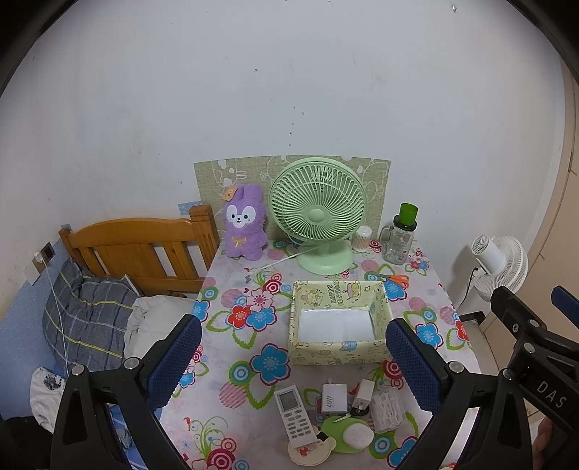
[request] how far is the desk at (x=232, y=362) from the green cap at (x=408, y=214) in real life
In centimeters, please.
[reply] ~57.4 cm.
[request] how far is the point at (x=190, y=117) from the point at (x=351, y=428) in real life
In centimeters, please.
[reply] ~82.8 cm.
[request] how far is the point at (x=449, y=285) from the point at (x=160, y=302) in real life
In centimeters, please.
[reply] ~127.1 cm.
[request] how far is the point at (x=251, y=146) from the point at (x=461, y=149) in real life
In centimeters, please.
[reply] ~69.4 cm.
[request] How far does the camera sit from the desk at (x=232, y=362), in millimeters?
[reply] ~421 mm.
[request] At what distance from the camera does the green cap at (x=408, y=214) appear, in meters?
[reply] ~0.546 m.
